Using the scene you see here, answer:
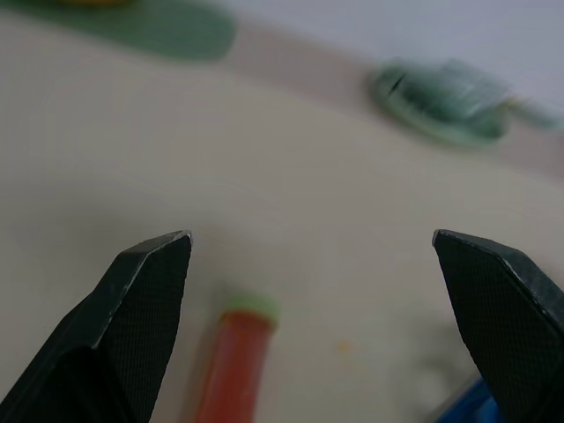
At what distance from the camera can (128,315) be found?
2.52 inches

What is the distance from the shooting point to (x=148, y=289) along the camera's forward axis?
0.238 feet

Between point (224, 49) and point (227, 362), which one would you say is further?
point (224, 49)

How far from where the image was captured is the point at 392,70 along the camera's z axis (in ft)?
1.566

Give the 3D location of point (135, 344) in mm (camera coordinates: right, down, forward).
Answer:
(-28, 25, 66)

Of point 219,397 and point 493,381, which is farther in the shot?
point 219,397

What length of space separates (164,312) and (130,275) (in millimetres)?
16

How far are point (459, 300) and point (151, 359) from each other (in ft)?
0.247

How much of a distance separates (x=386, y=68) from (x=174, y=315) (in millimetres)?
491

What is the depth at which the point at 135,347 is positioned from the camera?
0.066 meters

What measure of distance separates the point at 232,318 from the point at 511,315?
139mm

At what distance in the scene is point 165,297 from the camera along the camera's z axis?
0.081 metres

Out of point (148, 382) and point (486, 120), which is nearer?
point (148, 382)

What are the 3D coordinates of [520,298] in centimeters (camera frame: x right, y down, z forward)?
(4.6, 1.7, 6.6)

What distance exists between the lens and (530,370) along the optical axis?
0.064 metres

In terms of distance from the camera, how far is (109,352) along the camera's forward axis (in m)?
0.059

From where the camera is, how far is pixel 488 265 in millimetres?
76

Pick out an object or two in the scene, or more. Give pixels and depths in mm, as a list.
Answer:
- tube (233, 370): 164 mm
